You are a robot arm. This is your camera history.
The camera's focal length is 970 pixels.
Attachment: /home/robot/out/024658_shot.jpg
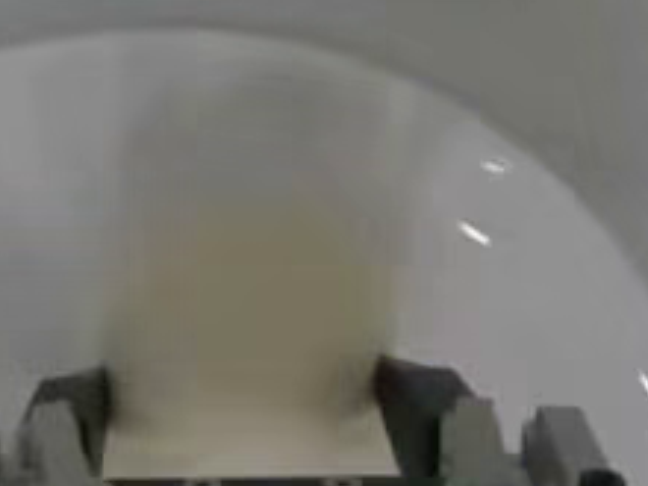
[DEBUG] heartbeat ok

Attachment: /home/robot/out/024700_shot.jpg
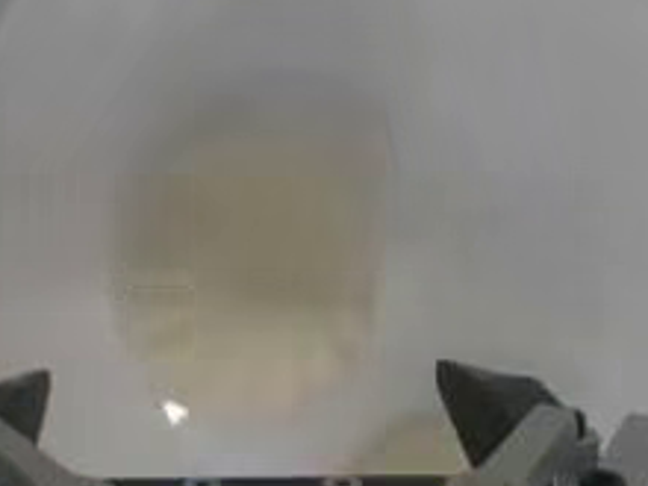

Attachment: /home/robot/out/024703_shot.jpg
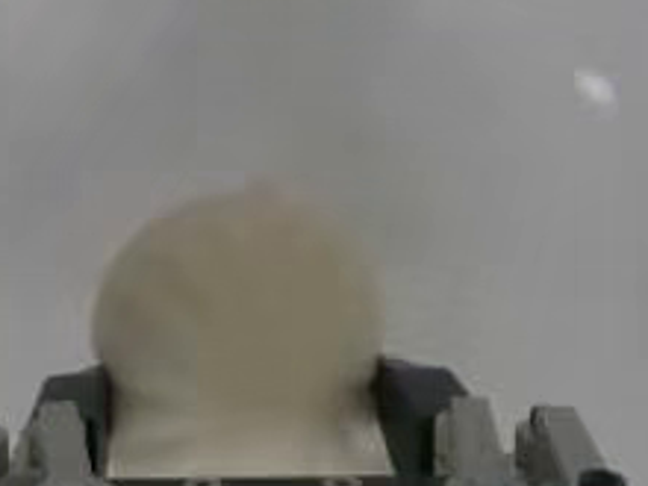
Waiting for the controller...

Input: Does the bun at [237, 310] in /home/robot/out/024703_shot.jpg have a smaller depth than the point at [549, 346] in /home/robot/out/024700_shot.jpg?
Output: Yes
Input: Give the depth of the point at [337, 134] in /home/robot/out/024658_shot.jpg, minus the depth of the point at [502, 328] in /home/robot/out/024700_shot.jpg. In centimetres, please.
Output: -8.5 cm
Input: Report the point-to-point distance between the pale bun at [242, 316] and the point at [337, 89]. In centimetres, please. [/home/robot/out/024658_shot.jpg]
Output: Roughly 6.2 cm
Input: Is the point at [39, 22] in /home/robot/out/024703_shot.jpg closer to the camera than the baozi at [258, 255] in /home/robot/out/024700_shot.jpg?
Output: Yes
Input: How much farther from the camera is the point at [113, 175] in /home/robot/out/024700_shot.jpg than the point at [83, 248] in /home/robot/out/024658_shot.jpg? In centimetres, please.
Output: 4.2 cm
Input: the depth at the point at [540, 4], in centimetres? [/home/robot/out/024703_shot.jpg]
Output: Roughly 30.8 cm
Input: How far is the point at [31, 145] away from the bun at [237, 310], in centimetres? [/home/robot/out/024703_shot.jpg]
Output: Roughly 8.4 cm
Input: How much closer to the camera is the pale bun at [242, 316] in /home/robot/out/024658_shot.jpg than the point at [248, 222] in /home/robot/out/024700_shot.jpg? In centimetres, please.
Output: 4.5 cm
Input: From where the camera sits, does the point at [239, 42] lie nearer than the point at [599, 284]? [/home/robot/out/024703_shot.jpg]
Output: Yes
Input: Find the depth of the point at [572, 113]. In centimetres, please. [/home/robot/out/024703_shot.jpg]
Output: Roughly 32.2 cm
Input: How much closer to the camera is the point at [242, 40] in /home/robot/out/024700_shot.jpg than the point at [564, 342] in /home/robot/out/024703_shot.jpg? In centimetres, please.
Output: 5.0 cm
